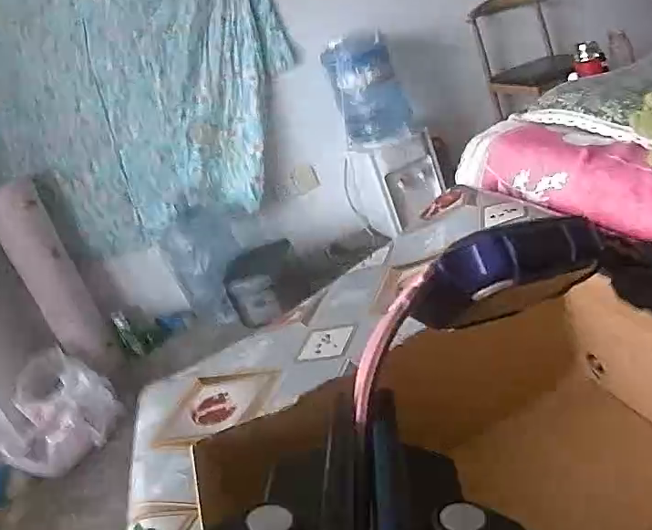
1. Please report the distance between the lens and the point at 288,306. I need it in m.
1.8
2. Point to the open cardboard box.
581,446
3. How far from the camera would you say the worktop at 206,400 is? I need it in m.
0.6
